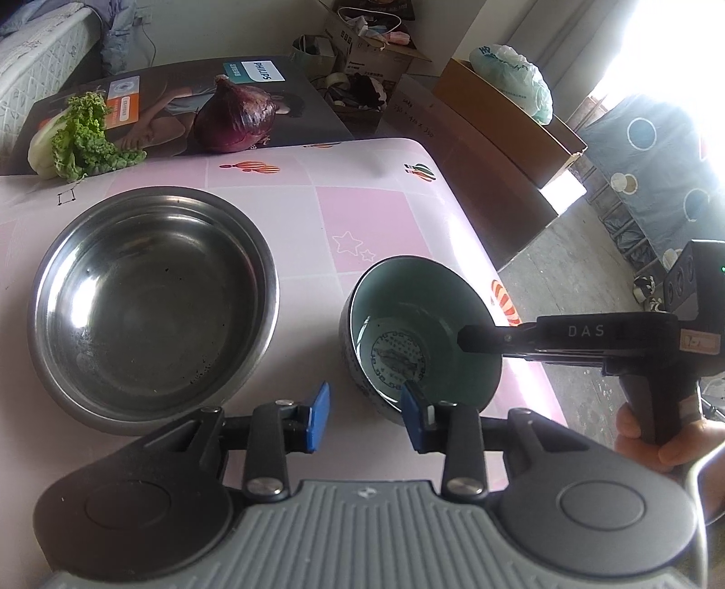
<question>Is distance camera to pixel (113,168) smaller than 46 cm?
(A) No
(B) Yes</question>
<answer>B</answer>
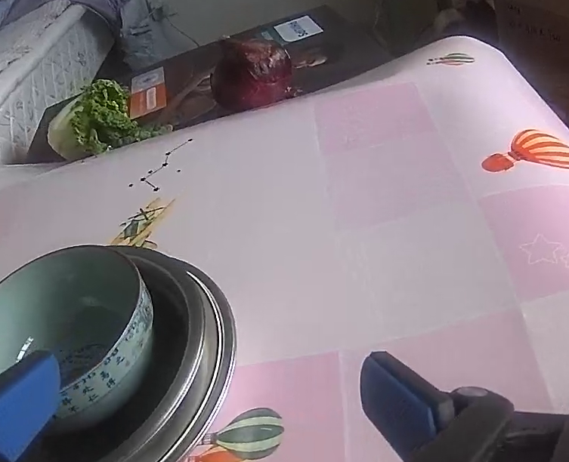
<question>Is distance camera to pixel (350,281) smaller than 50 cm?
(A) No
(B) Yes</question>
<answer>B</answer>
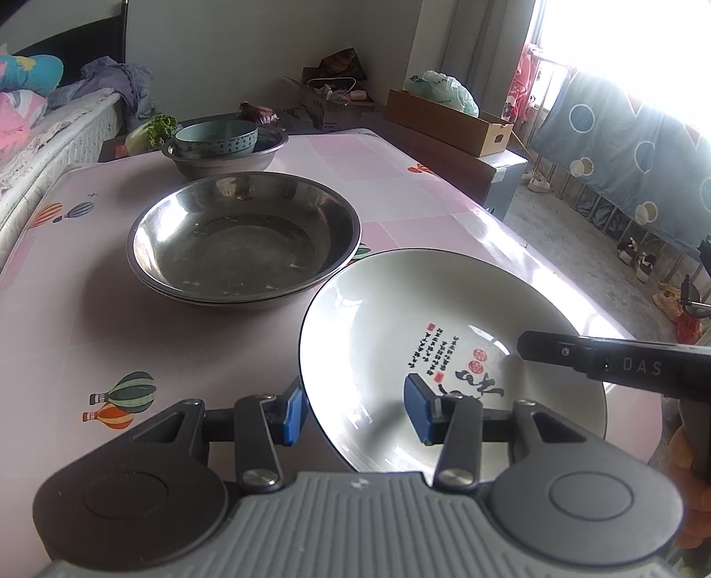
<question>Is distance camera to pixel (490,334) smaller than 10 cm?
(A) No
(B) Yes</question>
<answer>A</answer>
